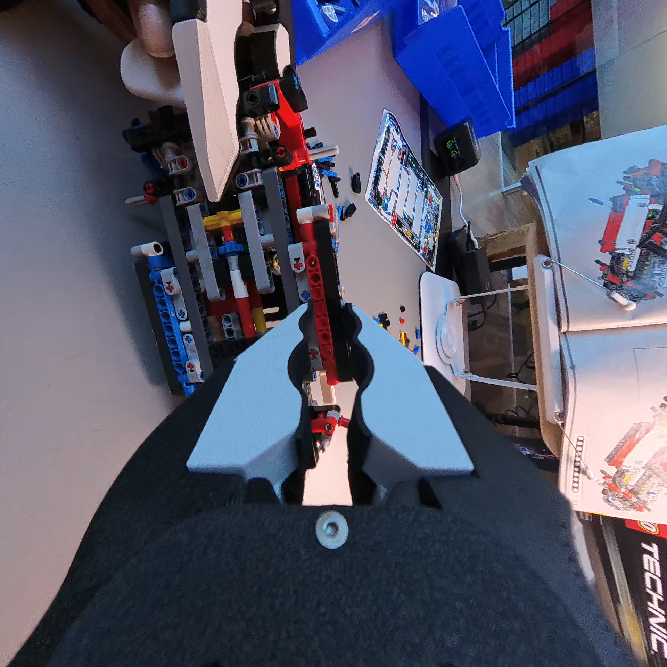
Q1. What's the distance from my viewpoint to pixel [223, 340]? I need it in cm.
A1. 17.0 cm

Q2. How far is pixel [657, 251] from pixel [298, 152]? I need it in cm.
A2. 40.9 cm

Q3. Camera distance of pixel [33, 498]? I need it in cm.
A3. 14.4 cm

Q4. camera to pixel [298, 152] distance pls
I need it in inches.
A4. 5.9 in

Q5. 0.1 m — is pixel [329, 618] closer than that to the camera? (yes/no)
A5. yes

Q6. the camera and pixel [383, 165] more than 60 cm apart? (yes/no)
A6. no

